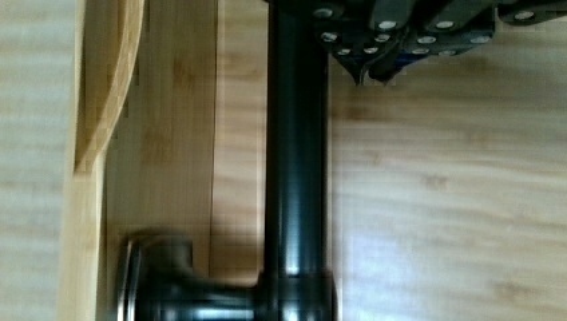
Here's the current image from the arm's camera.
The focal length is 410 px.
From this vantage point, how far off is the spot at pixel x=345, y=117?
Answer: It's 7.9 inches away.
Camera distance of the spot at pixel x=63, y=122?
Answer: I'd say 8.6 inches.
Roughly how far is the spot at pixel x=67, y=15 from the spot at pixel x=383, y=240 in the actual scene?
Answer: Just about 8.1 inches.
